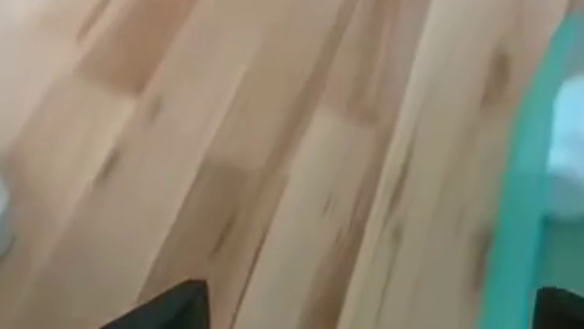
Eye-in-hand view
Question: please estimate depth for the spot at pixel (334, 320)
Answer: Estimated at 26.5 cm.

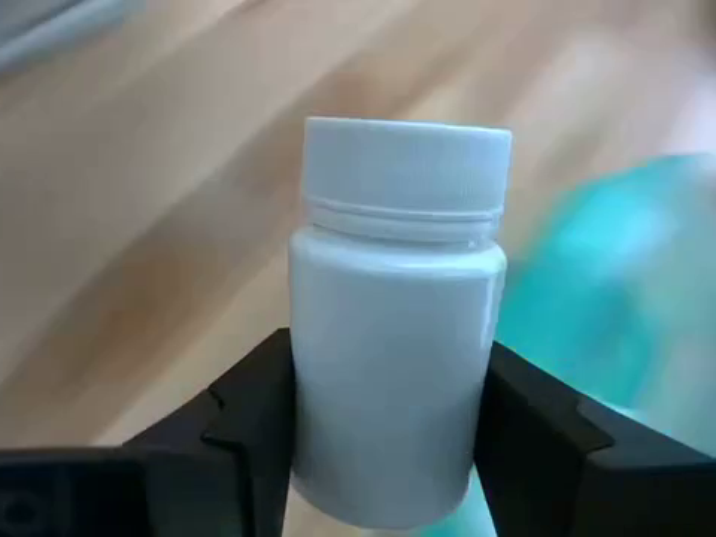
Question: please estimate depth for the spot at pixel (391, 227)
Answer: Estimated at 7.2 cm.

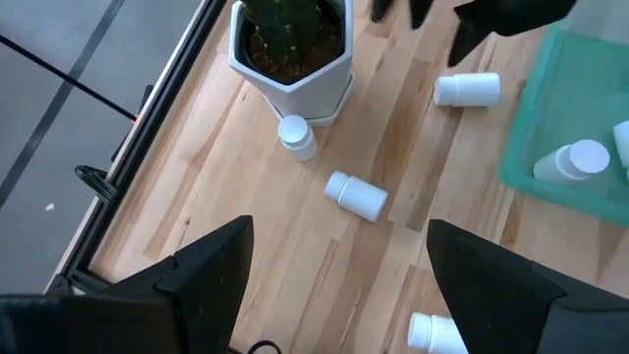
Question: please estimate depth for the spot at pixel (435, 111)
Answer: Estimated at 42.9 cm.

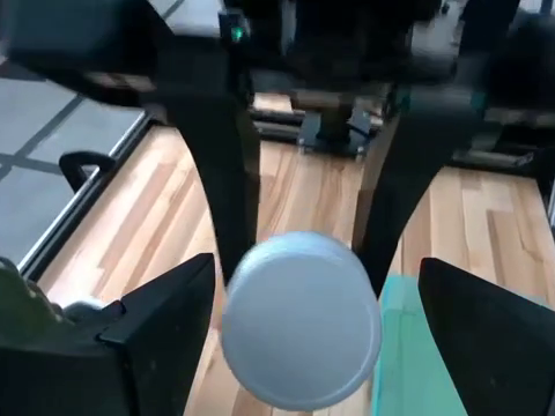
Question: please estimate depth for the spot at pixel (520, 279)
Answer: Estimated at 51.6 cm.

